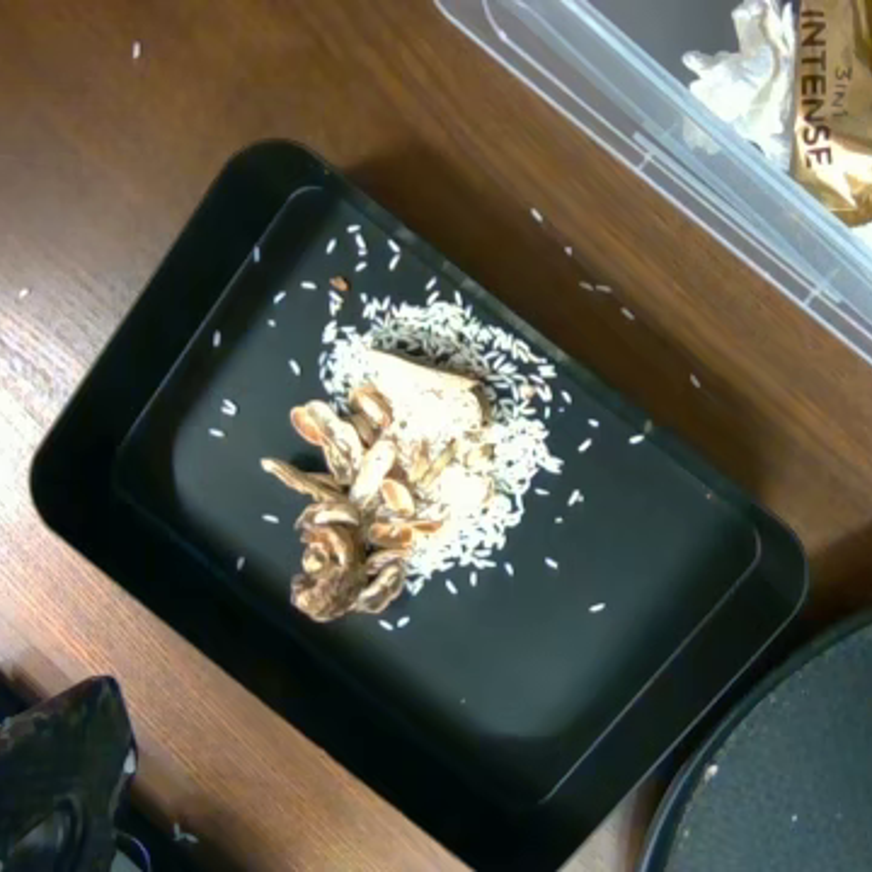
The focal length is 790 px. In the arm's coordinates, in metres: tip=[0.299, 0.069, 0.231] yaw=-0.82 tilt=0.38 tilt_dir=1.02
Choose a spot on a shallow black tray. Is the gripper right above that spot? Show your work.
Shallow black tray: pixel (505, 710)
Going straight down, the gripper lands at: (578, 470)
Gap right in the picture ≈ -0.030 m
Gap up in the picture ≈ -0.109 m
Picture right, in the arm's axes = (cos(yaw), sin(yaw)) = (cos(-0.82), sin(-0.82)) = (0.682, -0.731)
Picture up, in the arm's axes = (-sin(yaw), cos(yaw)) = (0.731, 0.682)
Move = gap right × picture right + gap up × picture up = -0.030 × (0.682, -0.731) + (-0.109) × (0.731, 0.682) = (-0.100, -0.052) m
Target = tip + move = (0.299, 0.069) + (-0.100, -0.052) = (0.199, 0.017) m
Length of the move = √((-0.100)² + (-0.052)²) = 0.113 m
Lined up (within 0.02 m)? 0.113 ≥ 0.02, so no
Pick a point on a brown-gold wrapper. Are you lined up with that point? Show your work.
Brown-gold wrapper: pixel (844, 105)
Going straight down, the gripper lands at: (578, 470)
Gap right in the picture ≈ 0.092 m
Gap up in the picture ≈ 0.136 m
Picture right, in the arm's axes = (cos(yaw), sin(yaw)) = (cos(-0.82), sin(-0.82)) = (0.682, -0.731)
Picture up, in the arm's axes = (-sin(yaw), cos(yaw)) = (0.731, 0.682)
Move = gap right × picture right + gap up × picture up = 0.092 × (0.682, -0.731) + 0.136 × (0.731, 0.682) = (0.162, 0.026) m
Target = tip + move = (0.299, 0.069) + (0.162, 0.026) = (0.461, 0.095) m
Length of the move = √(0.162² + 0.026²) = 0.164 m
Lined up (within 0.02 m)? 0.164 ≥ 0.02, so no
